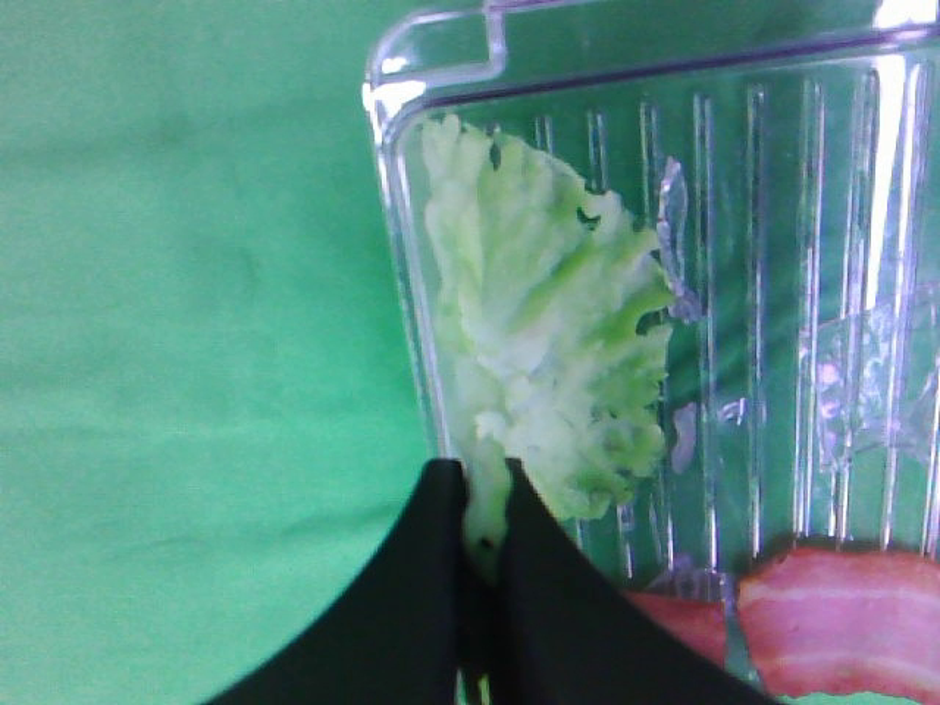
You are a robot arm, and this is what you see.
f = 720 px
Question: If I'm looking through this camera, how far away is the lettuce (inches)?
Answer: 7 inches

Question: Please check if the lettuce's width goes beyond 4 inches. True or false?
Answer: false

